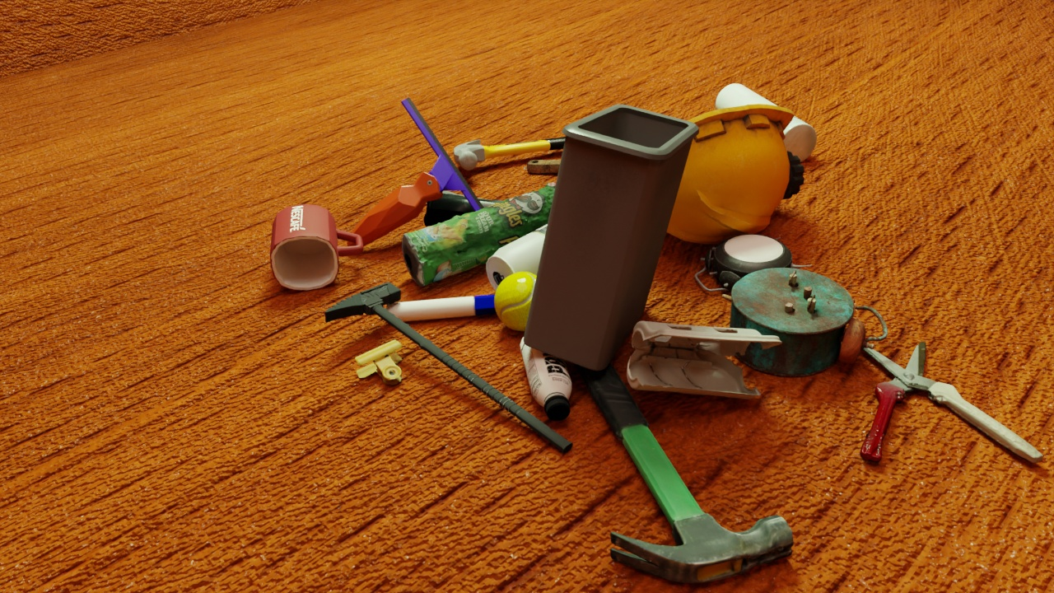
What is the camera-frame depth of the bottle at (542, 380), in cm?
75.7
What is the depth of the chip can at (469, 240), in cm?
98.0
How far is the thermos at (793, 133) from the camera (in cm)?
125.4
